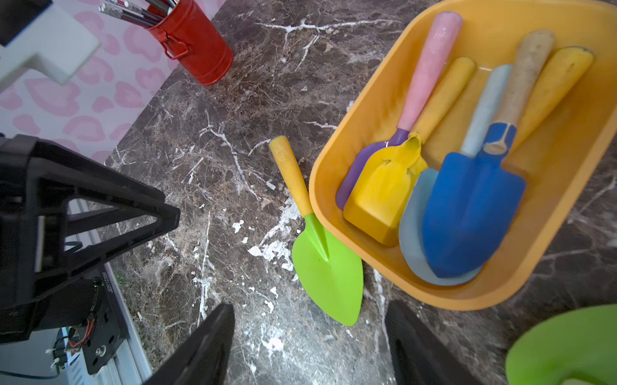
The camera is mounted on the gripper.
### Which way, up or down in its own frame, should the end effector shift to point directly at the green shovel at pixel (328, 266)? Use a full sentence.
In the gripper's frame, pointing straight at the green shovel at pixel (328, 266) requires the gripper to move down.

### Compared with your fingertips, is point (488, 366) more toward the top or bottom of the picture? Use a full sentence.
Point (488, 366) is nearer the bottom of the picture than the fingertips.

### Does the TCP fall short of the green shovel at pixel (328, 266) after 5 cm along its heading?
Yes

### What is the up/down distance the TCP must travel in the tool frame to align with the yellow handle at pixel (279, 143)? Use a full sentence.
Measured in the wrist cam image, the yellow handle at pixel (279, 143)'s vertical distance from the end effector's aim line is 2.0 cm up.

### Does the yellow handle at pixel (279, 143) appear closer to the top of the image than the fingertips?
Yes.

